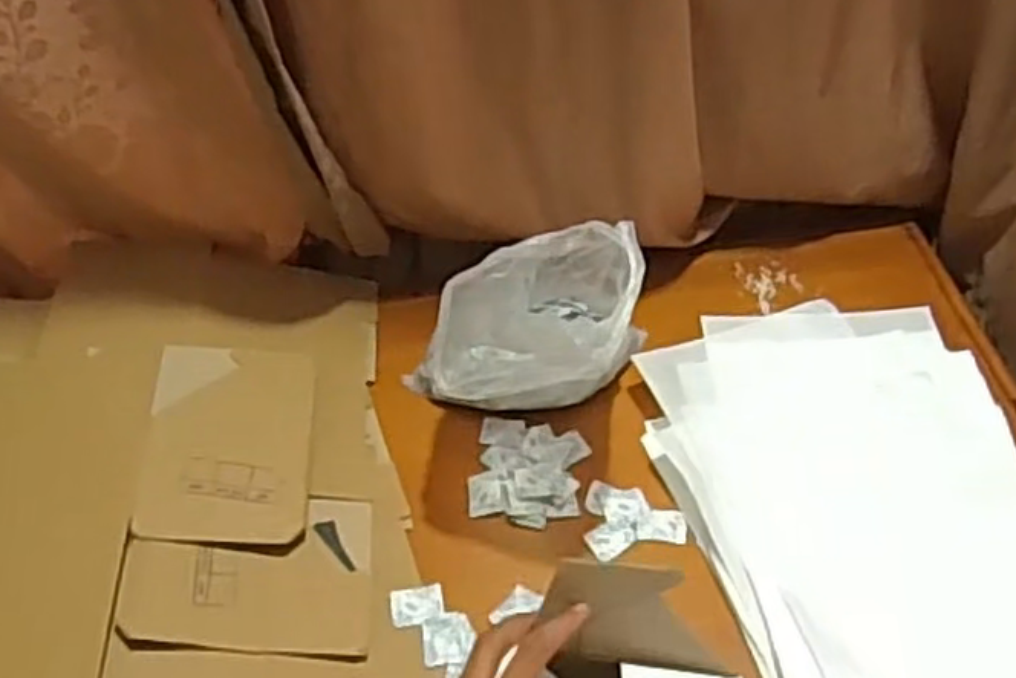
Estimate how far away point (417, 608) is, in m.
0.796
